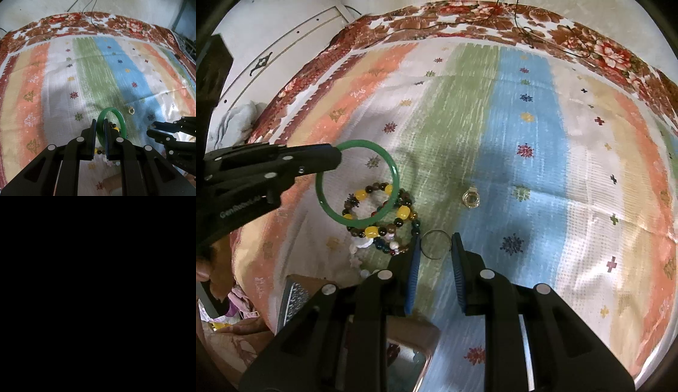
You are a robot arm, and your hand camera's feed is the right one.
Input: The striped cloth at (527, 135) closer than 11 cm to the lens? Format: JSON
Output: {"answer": false}
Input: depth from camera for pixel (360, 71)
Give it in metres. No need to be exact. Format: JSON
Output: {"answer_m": 0.37}
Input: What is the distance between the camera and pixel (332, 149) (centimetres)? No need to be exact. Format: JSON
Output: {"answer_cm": 13}
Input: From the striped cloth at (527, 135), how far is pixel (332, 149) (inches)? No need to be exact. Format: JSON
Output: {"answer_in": 9}
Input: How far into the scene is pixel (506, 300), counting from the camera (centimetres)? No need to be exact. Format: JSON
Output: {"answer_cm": 6}
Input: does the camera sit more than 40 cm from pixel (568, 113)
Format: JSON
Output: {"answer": false}
